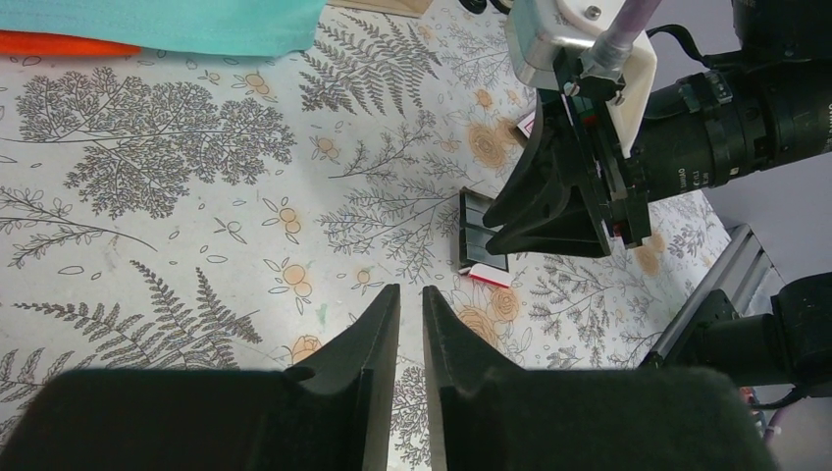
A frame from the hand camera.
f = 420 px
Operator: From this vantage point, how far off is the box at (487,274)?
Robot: 30.3 cm
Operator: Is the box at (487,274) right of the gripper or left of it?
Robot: right
